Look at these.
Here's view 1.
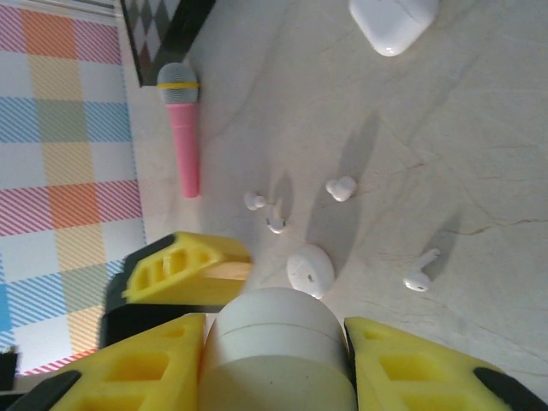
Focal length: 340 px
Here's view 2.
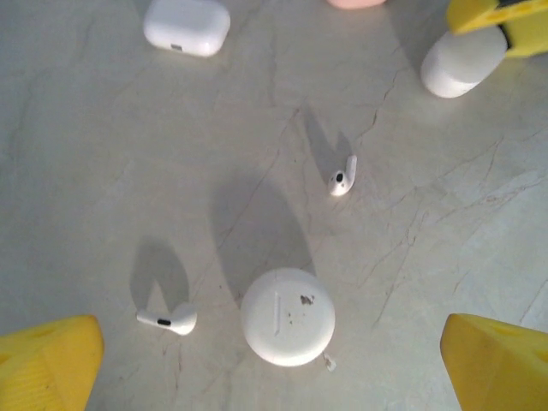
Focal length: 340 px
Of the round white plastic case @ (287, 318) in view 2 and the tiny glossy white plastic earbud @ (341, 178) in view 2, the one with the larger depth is the tiny glossy white plastic earbud.
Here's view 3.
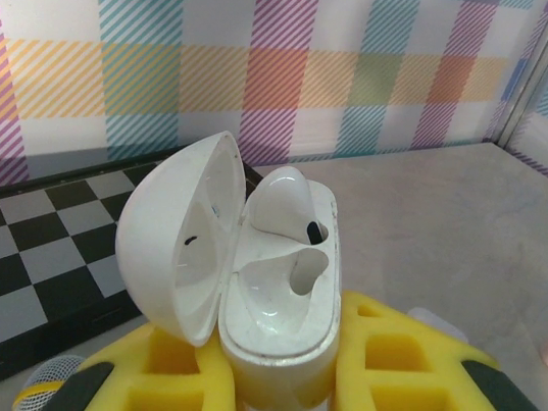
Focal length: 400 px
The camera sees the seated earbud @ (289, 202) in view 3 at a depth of 7.8 centimeters.
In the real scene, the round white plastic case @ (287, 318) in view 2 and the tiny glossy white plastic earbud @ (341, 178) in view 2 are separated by 8.8 centimeters, point to point.
